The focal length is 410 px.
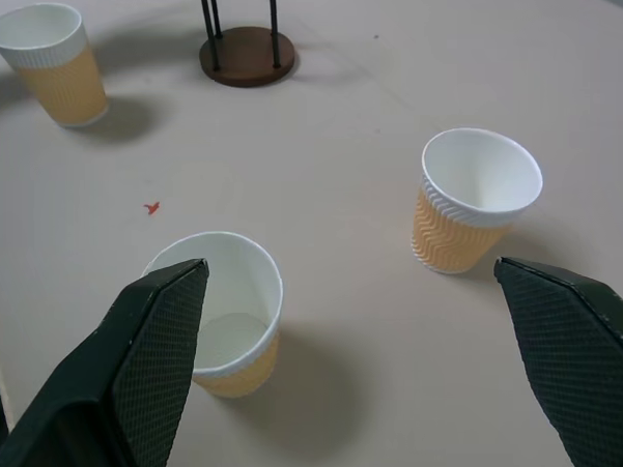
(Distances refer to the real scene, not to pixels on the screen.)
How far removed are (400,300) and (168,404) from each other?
23.5 cm

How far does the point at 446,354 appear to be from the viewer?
0.27 metres

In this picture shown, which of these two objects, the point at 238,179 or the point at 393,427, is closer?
the point at 393,427

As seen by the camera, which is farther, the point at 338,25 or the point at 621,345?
the point at 338,25

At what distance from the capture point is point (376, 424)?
0.805 feet

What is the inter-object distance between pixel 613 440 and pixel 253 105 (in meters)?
0.39

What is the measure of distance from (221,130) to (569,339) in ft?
1.16

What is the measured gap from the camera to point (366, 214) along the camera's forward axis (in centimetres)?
33.3

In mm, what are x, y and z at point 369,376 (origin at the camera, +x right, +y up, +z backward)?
(37, -91, -261)

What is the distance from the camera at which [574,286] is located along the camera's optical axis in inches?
3.01

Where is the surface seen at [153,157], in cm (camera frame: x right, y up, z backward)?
(-13.9, 6.7, -36.1)

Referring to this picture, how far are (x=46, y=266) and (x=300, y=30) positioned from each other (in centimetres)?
37.4

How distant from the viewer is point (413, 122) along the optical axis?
1.308 feet

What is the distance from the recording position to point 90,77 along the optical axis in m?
0.36

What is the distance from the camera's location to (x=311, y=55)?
1.506ft

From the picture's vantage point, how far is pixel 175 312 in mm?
81

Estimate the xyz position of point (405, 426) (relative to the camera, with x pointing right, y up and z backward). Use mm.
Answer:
(56, -115, -245)

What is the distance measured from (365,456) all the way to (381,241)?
149 millimetres

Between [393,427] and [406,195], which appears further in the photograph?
[406,195]

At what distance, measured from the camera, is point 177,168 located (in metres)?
0.35

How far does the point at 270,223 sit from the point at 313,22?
0.31 m

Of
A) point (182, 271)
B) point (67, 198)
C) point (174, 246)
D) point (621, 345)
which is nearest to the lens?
point (621, 345)

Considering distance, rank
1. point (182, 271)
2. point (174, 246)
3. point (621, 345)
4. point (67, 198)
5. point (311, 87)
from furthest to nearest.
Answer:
point (311, 87), point (67, 198), point (174, 246), point (182, 271), point (621, 345)
